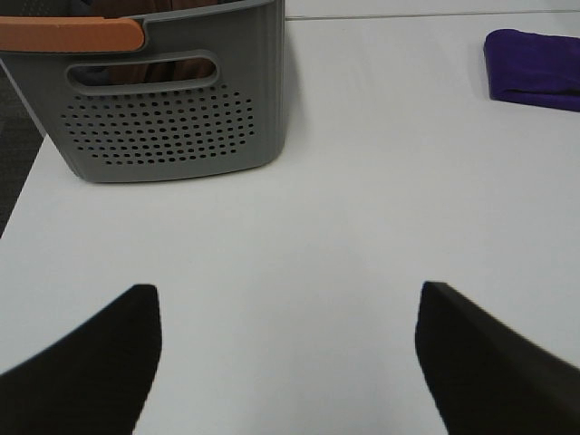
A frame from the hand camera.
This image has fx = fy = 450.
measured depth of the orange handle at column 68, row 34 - 12.8 inches
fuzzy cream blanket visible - no
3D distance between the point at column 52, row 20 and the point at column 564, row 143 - 20.5 inches
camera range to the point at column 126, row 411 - 3.9 inches
